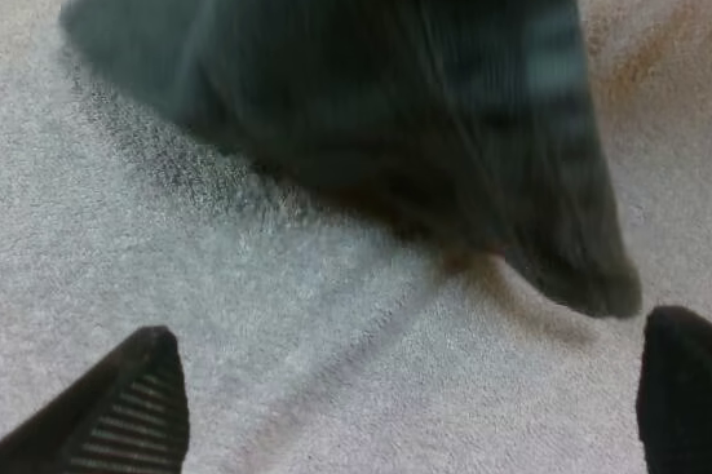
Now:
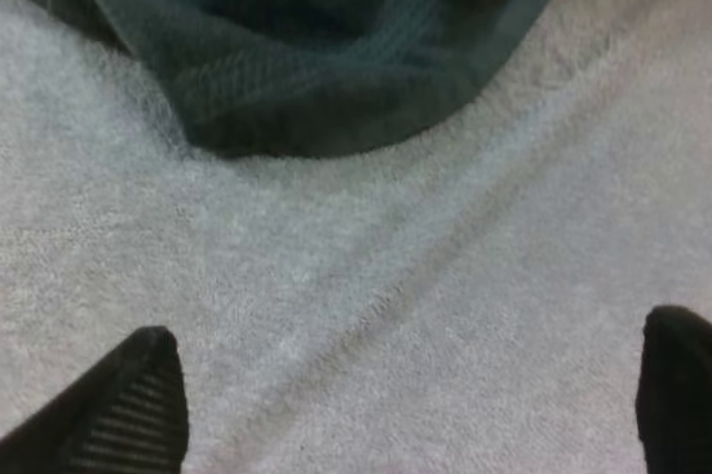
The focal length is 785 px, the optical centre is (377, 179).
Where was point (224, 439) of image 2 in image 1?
[233, 450]
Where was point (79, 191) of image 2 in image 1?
[93, 216]
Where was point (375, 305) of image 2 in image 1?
[377, 319]
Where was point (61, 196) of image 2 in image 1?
[76, 222]
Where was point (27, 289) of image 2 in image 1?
[44, 311]
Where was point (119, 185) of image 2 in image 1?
[131, 209]
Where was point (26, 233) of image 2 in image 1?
[43, 257]
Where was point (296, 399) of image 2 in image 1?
[303, 411]
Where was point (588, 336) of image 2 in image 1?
[586, 345]
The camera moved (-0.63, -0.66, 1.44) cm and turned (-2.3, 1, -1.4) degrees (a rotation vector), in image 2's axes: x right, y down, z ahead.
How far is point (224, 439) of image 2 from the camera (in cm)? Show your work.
Match in image 1: (233, 450)
Lens distortion: small
With the camera's turn undone = (233, 450) rotated by (2.3, -1, 1.4) degrees = (215, 412)
Disparity in y = 412 - 439 = -27 px
Pixels from centre = 412 - 179 = 233 px
Depth = (focal length * move down - pixels from centre * move ahead) / disparity = (785 * (-0.66) - 233 * 1.44) / (-27) = (-518.1 - 335.52) / (-27) = -853.62 / (-27) = 31.6 cm
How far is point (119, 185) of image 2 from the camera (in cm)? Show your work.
Match in image 1: (131, 209)
Lens distortion: small
With the camera's turn undone = (131, 209) rotated by (2.3, -1, 1.4) degrees = (116, 171)
Disparity in y = 171 - 185 = -14 px
Pixels from centre = 171 - 179 = -8 px
Depth = (focal length * move down - pixels from centre * move ahead) / disparity = (785 * (-0.66) - (-8) * 1.44) / (-14) = (-518.1 - (-11.52)) / (-14) = -506.58 / (-14) = 36.2 cm
